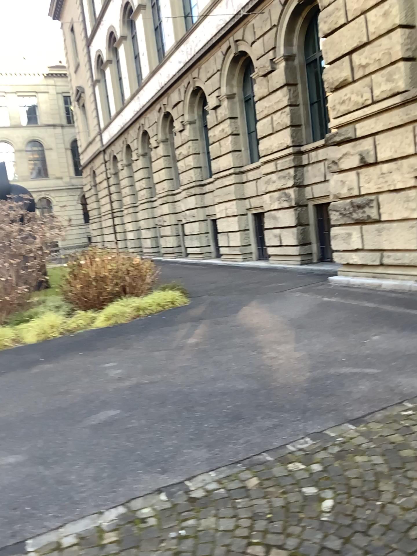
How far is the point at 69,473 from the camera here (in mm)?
3104

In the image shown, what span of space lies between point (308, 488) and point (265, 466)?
0.37m

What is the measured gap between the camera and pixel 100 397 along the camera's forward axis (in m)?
4.59

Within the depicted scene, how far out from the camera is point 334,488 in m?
2.59

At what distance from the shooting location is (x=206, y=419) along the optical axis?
147 inches

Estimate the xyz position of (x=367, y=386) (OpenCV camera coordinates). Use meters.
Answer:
(1.38, 0.99, 3.96)

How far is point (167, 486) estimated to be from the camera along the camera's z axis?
9.27 ft

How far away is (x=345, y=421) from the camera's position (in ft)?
11.1

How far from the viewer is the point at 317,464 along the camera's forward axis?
2.86m

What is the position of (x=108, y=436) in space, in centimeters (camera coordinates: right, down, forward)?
(-79, 131, 365)

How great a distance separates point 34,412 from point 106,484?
183 centimetres

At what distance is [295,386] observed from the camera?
4176 millimetres

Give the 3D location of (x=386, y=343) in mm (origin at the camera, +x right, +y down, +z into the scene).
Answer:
(1955, 778, 4992)

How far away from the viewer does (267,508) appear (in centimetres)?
249

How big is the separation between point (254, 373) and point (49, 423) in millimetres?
1995
